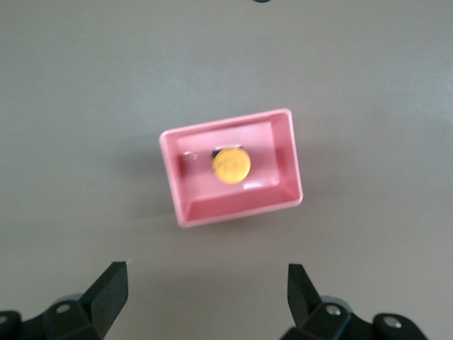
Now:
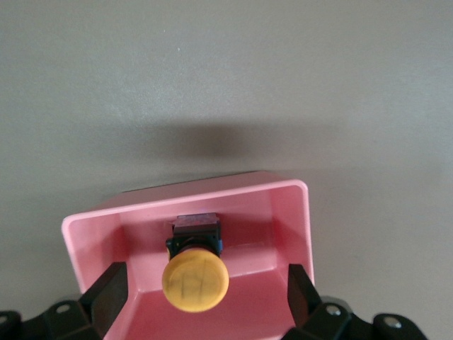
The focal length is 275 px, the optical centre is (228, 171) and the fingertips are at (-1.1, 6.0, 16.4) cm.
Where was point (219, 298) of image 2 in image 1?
[245, 174]
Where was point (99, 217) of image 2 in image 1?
[178, 133]
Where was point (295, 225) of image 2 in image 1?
[286, 144]
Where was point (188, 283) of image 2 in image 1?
[228, 164]
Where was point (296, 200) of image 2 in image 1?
[285, 124]
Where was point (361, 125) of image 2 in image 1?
[328, 86]
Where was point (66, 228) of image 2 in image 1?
[162, 139]
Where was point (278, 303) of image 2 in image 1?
[280, 194]
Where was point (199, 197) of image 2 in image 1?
[229, 120]
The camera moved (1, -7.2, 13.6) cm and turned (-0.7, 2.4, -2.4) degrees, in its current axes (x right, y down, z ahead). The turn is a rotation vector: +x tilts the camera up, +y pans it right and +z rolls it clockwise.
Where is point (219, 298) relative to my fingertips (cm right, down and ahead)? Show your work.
Match in image 1: (245, 174)
Lens distortion: small
Corrected for the turn = (245, 174) rotated by (0.7, -2.4, 2.4) degrees = (233, 171)
Disparity in y = 171 - 298 = -127 px
Pixels from centre = 171 - 171 = 0 px
Depth = (focal length * move down - pixels from centre * move ahead) / disparity = (275 * (-7.2) - 0 * 13.6) / (-127) = (-1980 - 0) / (-127) = -1980 / (-127) = 15.6 cm
Right of the camera = (x - centre x) * depth / focal length = (219 - 228) * 15.6 / 275 = -0.5 cm
Down from the camera = (y - centre y) * depth / focal length = (298 - 171) * 15.6 / 275 = 7.2 cm
From the fingertips = (right, down, depth) - fingertips = (-0.5, 7.2, 15.6) - (-1.1, 6.0, 16.4) = (0.6, 1.2, -0.8) cm
Is that point where the fingertips would close? maybe
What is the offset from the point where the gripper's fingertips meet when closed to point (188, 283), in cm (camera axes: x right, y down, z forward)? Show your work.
Match in image 1: (228, 164)
Lens distortion: small
Corrected for the turn = (228, 164) rotated by (0.7, -2.4, 2.4) degrees = (217, 160)
Disparity in y = 160 - 283 = -123 px
Pixels from centre = 160 - 171 = -11 px
Depth = (focal length * move down - pixels from centre * move ahead) / disparity = (275 * (-7.2) - (-11) * 13.6) / (-123) = (-1980 - (-149.6)) / (-123) = -1830.4 / (-123) = 14.9 cm
Right of the camera = (x - centre x) * depth / focal length = (188 - 228) * 14.9 / 275 = -2.2 cm
Down from the camera = (y - centre y) * depth / focal length = (283 - 171) * 14.9 / 275 = 6.1 cm
From the fingertips = (right, down, depth) - fingertips = (-2.2, 6.1, 14.9) - (-1.1, 6.0, 16.4) = (-1.1, 0.1, -1.5) cm
Is that point where the fingertips would close? yes
